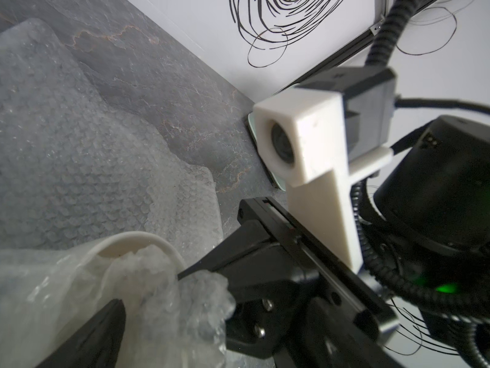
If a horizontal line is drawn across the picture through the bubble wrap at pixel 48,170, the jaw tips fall below it.
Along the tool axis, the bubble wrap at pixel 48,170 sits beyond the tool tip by 0.097 m.
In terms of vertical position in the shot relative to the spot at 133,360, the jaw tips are further up.
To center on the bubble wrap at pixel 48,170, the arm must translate left.
